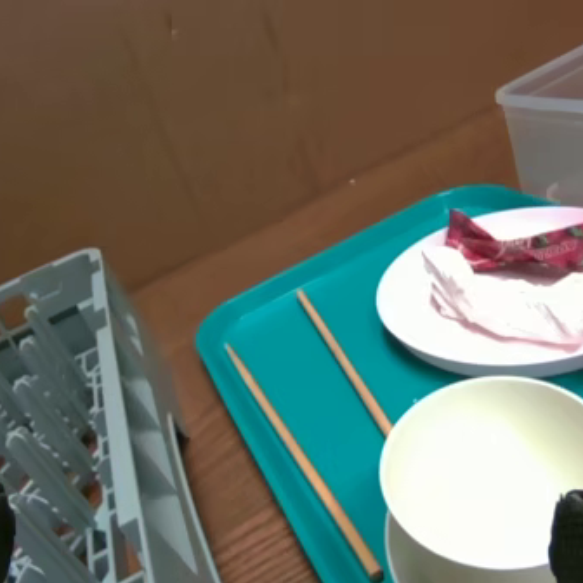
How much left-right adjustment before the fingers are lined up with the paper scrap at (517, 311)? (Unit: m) right 0.149 m
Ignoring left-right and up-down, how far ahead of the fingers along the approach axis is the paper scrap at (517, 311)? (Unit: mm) approx. 251 mm
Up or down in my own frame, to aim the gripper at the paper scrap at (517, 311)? down
